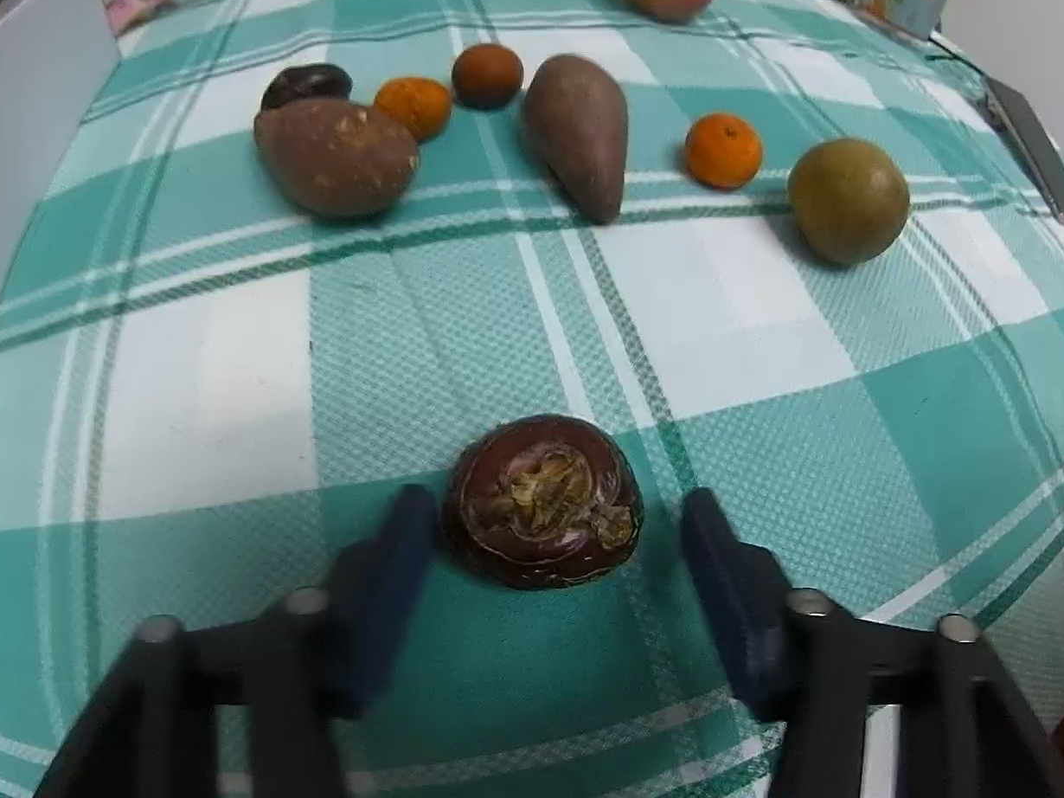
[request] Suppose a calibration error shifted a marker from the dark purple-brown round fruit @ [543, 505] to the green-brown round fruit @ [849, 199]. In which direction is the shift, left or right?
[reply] right
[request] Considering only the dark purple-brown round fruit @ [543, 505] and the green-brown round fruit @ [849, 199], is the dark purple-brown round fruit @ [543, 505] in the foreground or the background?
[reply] the foreground
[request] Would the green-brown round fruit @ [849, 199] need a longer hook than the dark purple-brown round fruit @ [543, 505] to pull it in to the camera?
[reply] yes
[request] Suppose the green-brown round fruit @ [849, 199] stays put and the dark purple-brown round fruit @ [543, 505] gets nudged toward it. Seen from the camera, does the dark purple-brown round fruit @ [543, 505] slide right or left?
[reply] right
